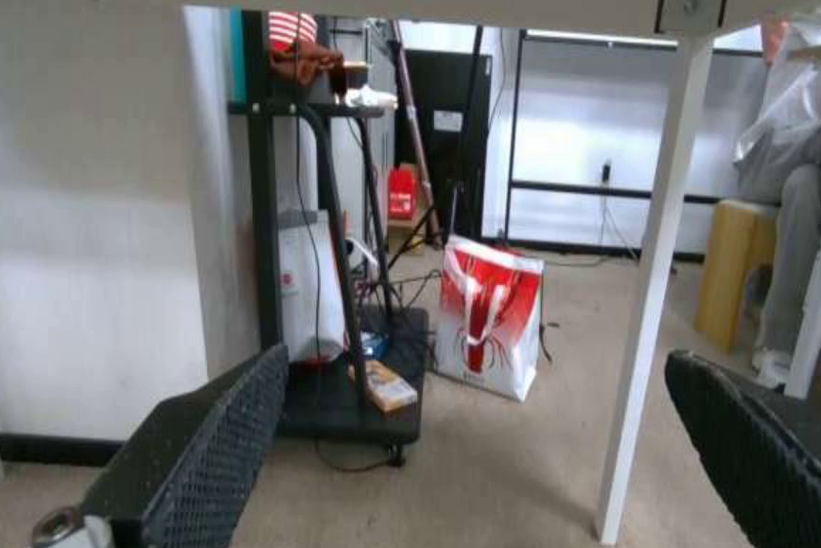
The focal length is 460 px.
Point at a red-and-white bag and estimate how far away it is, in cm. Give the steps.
Position in the image: (489, 320)
Edge pixels: (440, 314), (539, 322)
Apparent size = sqrt((539 - 440)**2 + (322 - 314)**2) = 99 px
True size ~ 28.8 cm
Distance from the camera = focal length * true size / apparent size = 460 * 28.8 / 99 = 133.8 cm
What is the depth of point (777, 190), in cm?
163.3
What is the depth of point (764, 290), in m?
1.805
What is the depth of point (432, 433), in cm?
116.5
